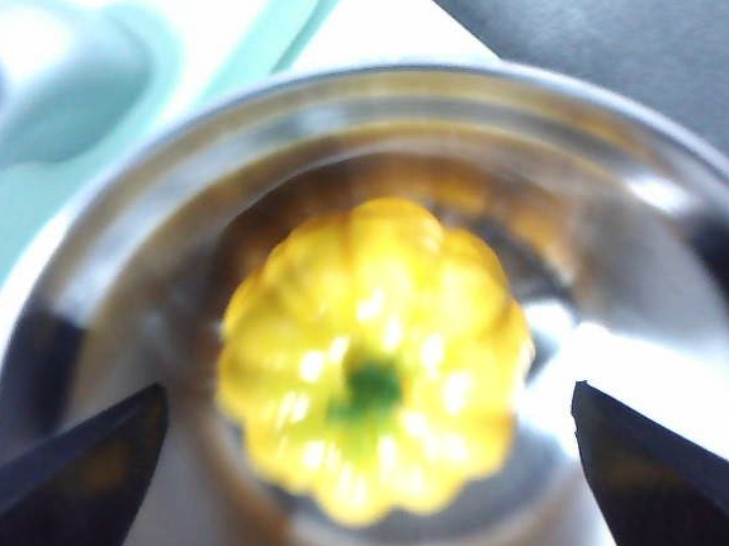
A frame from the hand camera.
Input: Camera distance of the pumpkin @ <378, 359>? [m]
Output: 0.128
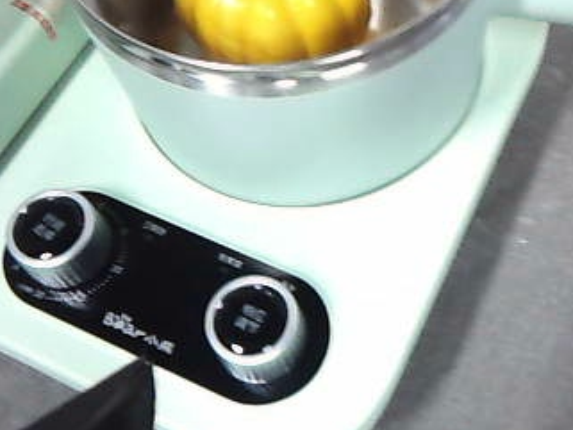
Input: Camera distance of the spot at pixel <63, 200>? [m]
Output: 0.313
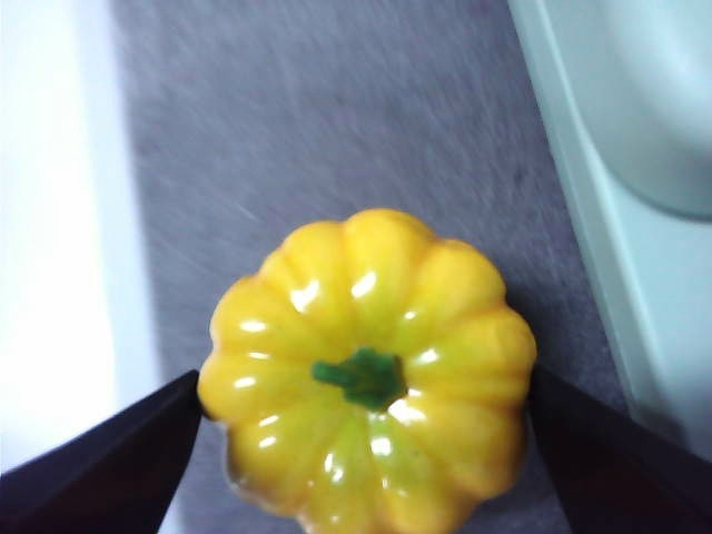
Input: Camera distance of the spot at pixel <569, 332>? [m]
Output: 0.167
